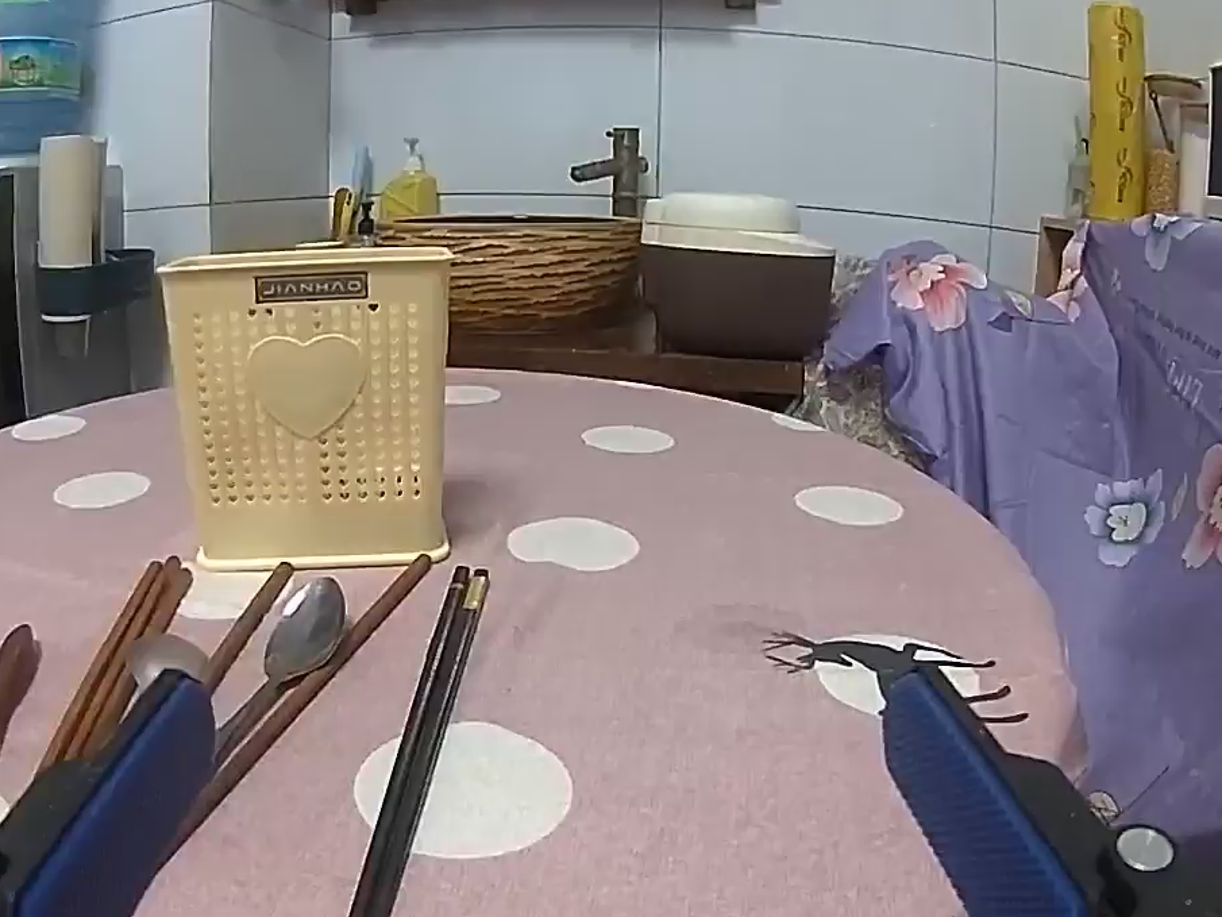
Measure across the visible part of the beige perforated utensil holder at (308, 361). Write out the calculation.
Physical span ≈ 13.0 cm
Edges: (180, 412), (444, 403)
Apparent span = sqrt((444 - 180)^2 + (412 - 403)^2) = 264 px
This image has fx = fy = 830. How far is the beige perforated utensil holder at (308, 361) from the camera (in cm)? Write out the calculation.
Distance = focal length * physical span / apparent span = 830 * 13.0 / 264 = 40.9 cm
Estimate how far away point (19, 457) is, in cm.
55.8
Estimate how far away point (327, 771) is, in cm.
25.9
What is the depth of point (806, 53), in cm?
124.1
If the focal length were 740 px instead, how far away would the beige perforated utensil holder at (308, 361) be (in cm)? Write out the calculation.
Distance = focal length * physical span / apparent span = 740 * 13.0 / 264 = 36.4 cm
